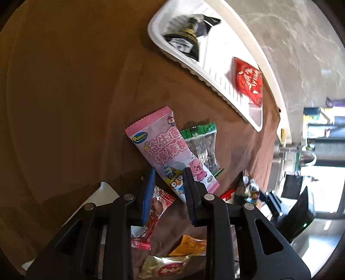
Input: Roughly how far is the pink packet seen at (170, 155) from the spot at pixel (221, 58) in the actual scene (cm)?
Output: The distance is about 20.4 cm.
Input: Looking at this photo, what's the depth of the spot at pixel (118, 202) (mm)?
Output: 69 mm from the camera.
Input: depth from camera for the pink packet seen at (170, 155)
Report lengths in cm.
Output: Approximately 12.1 cm.
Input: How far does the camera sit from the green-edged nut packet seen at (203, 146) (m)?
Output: Depth: 0.151 m.
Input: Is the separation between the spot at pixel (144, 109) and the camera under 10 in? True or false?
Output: True.
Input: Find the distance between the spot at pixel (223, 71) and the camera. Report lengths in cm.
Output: It's roughly 19.8 cm from the lens.
